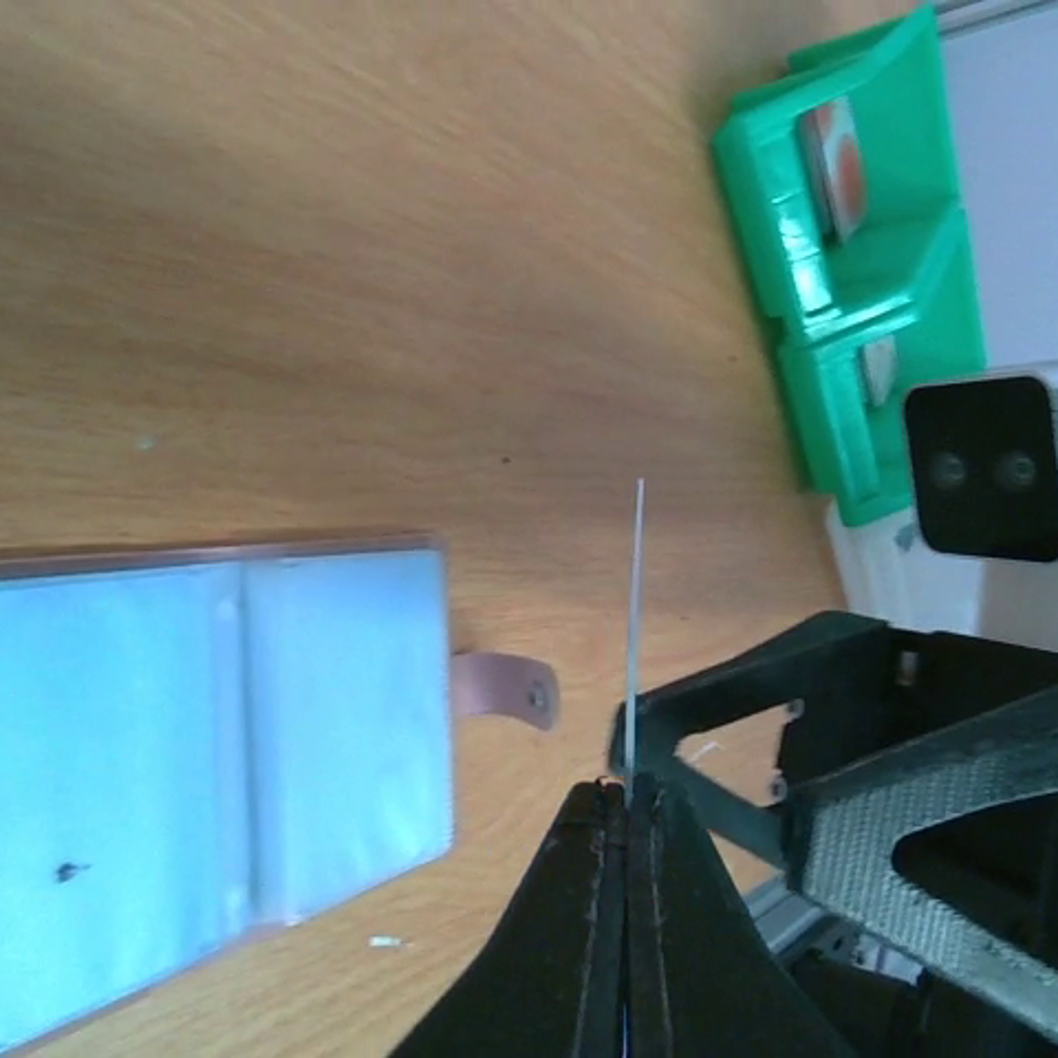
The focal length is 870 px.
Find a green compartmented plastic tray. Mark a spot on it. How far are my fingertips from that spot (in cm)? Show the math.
Where the fingertips would meet: at (627, 828), depth: about 9.5 cm
Green compartmented plastic tray: at (900, 281), depth: about 45.4 cm
Forward = object depth - fingertip depth = 45.4 - 9.5 = 35.9 cm
Right of the fingertips: about 14.7 cm
Down from the fingertips: about -16.1 cm
Straight-line distance = sqrt(forward^2 + right^2 + down^2) = sqrt(35.9^2 + 14.7^2 + (-16.1)^2) = 42.0 cm
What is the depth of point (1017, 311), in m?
0.73
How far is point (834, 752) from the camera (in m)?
0.20
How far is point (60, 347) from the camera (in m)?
0.19
